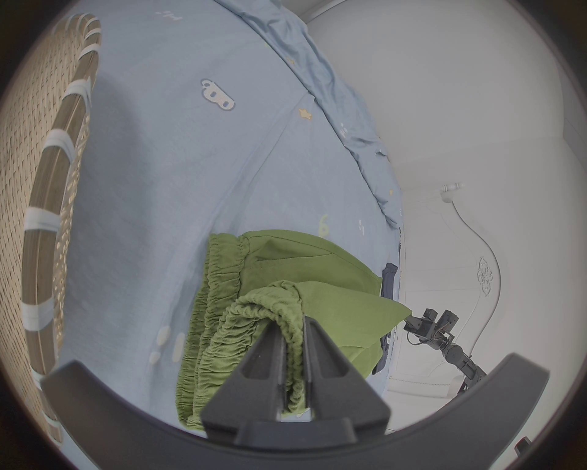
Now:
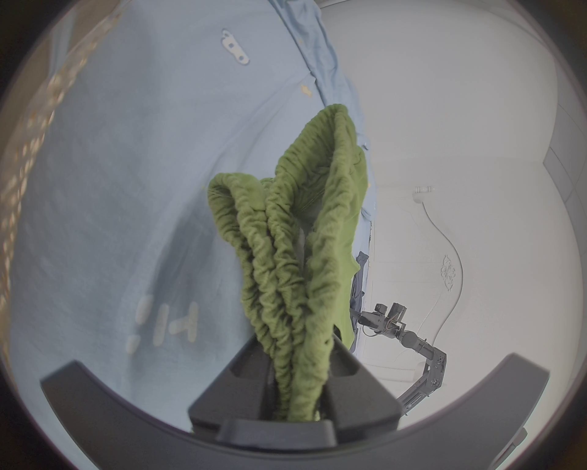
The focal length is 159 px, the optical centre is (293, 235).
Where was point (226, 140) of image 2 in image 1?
[220, 195]
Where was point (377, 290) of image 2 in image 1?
[413, 300]
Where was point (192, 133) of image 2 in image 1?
[188, 198]
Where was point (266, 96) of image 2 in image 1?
[257, 137]
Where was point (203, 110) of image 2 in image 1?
[195, 173]
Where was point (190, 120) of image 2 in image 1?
[184, 187]
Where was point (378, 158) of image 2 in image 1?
[400, 159]
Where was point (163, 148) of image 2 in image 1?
[166, 217]
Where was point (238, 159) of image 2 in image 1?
[233, 209]
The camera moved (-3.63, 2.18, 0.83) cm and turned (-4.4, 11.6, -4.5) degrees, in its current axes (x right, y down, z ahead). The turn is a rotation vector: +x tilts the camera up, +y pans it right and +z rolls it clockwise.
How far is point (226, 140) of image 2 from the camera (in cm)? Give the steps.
Match in image 1: (220, 195)
Lens distortion: too large to triangulate
Depth by eye ≈ 10.6 cm
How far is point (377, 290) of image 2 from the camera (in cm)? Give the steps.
Match in image 1: (413, 300)
Lens distortion: too large to triangulate
Depth by eye ≈ 92.9 cm
